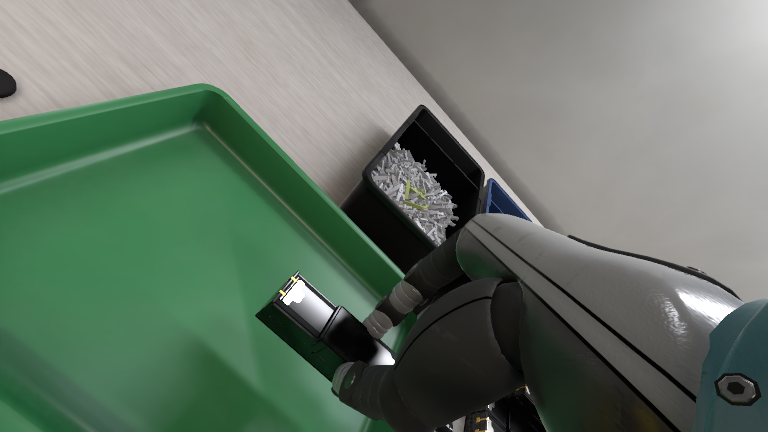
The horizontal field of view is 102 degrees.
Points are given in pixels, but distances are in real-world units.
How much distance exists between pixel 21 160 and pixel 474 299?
224 millimetres

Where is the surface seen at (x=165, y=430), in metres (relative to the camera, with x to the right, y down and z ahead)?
(-0.105, 0.103, 0.152)

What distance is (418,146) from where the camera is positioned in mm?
411

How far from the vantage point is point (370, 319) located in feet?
0.566

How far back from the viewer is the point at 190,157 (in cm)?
23.4

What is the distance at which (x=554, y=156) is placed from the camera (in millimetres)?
707

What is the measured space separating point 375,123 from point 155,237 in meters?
0.332

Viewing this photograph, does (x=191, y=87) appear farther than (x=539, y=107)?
No

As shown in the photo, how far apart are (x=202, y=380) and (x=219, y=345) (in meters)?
0.019

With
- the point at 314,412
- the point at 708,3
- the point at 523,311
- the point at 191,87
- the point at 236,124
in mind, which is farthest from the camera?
the point at 708,3

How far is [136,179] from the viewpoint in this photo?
20.1 centimetres

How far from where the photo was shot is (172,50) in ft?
0.916

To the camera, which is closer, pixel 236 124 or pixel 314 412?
pixel 314 412

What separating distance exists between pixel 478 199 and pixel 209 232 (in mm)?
299

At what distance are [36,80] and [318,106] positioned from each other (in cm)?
23.9

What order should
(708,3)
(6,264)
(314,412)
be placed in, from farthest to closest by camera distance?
1. (708,3)
2. (314,412)
3. (6,264)

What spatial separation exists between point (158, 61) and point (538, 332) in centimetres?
33.3

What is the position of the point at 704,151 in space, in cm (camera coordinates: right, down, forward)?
(61.8, -12.4, 60.9)

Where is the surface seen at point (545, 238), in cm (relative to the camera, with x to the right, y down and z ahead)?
(4.6, 0.6, 9.0)

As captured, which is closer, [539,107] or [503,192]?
[503,192]

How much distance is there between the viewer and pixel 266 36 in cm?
38.9

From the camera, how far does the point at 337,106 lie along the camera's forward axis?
41.5 cm

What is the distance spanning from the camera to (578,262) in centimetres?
7.0
